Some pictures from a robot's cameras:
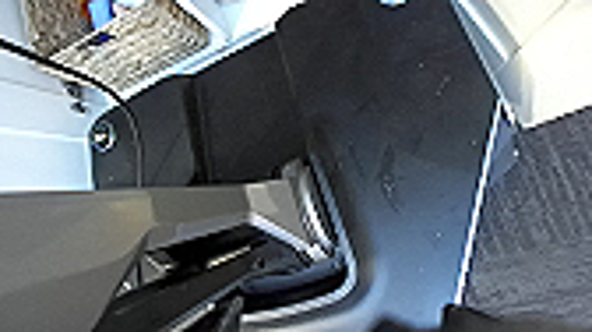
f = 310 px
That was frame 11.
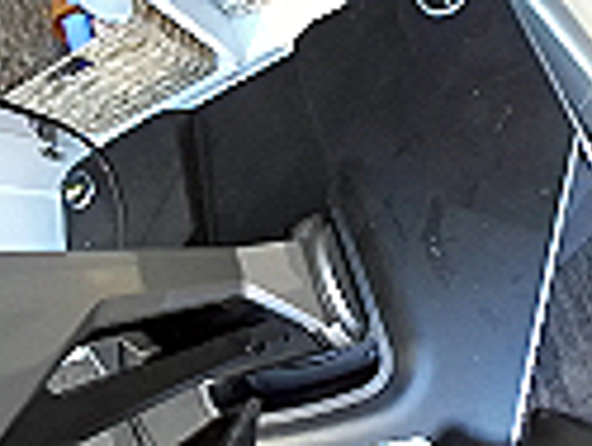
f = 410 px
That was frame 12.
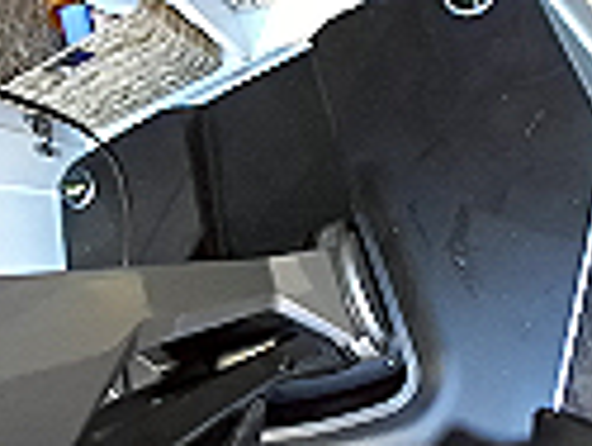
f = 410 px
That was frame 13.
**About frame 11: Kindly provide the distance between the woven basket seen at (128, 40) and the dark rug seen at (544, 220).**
around 89.0 centimetres

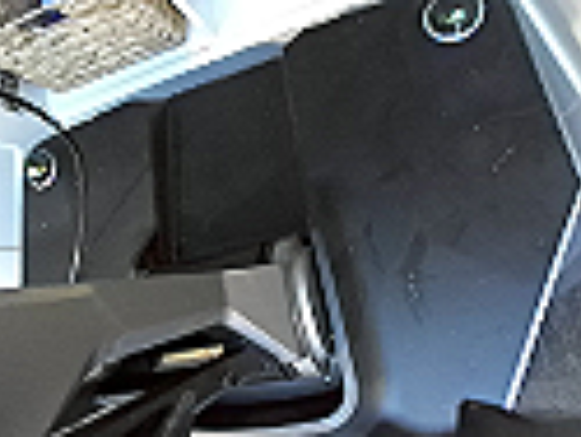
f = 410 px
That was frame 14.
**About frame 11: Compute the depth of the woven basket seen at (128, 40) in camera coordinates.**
around 61.6 centimetres

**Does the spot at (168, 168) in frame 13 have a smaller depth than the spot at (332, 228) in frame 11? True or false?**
false

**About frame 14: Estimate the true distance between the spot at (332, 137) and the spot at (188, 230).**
around 20.5 centimetres

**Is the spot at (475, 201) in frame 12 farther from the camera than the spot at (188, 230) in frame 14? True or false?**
false

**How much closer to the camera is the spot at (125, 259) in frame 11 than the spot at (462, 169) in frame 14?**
26.4 centimetres

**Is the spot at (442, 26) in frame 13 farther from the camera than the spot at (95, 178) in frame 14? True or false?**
false

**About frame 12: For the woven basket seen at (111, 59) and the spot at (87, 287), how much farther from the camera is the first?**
around 47.9 centimetres

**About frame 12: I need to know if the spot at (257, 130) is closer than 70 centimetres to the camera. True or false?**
true

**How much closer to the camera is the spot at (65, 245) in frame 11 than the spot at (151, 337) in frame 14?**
6.4 centimetres

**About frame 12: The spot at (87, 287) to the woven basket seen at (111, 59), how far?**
around 58.8 centimetres

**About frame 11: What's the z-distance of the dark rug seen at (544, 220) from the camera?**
around 58.8 centimetres

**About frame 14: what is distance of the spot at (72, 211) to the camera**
around 52.0 centimetres

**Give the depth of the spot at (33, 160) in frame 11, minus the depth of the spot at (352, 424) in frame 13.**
20.2 centimetres

